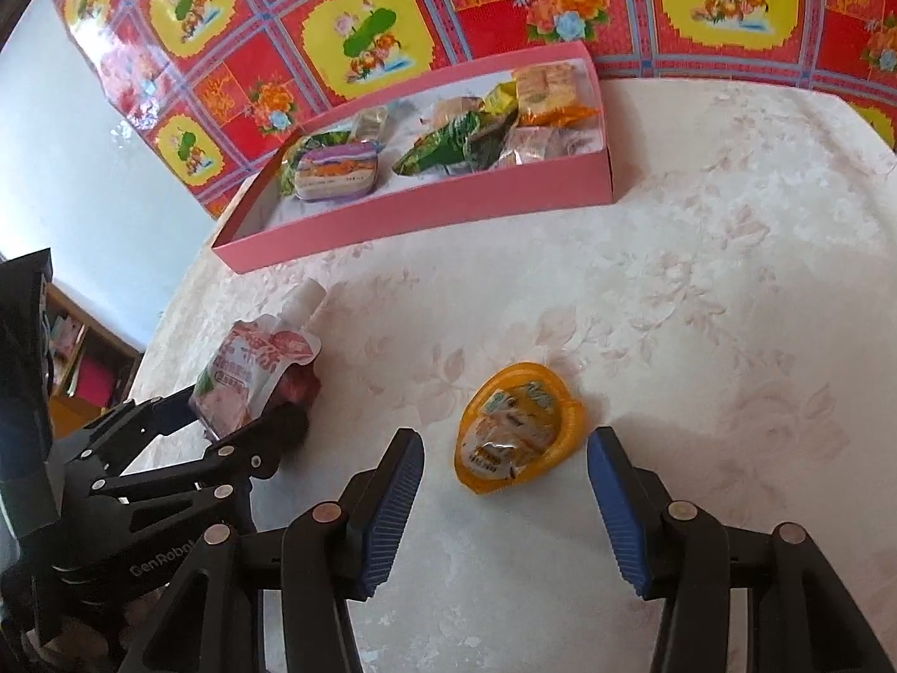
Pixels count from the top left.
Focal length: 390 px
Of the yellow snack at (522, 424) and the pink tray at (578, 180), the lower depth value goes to the yellow snack.
